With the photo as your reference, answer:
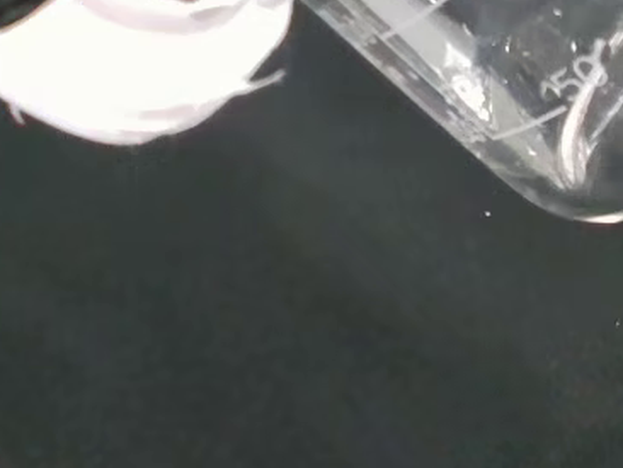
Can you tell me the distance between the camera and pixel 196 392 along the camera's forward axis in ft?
0.78

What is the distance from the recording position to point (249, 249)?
0.25 m

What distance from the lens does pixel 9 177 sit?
0.24m

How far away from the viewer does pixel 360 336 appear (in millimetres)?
247

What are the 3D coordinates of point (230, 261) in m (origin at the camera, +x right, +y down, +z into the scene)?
(-0.019, 0.006, 0.245)

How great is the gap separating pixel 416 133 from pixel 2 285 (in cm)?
10.5

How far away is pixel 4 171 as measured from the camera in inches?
9.47

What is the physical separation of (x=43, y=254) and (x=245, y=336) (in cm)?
5.0

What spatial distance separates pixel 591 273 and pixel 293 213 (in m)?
0.08

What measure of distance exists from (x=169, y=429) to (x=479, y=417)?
0.238 feet

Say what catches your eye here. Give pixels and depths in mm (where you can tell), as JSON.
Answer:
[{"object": "dark table", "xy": [210, 434], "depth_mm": 237}, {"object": "handheld beaker", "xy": [600, 41]}]

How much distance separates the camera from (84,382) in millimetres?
235

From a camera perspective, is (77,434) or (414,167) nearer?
(77,434)

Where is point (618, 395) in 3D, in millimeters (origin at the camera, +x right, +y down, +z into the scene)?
(75, 39, 255)

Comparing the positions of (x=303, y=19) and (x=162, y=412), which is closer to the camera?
(x=162, y=412)

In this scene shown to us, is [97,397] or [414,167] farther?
[414,167]

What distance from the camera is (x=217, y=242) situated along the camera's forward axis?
246mm

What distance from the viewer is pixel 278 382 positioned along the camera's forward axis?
242 mm
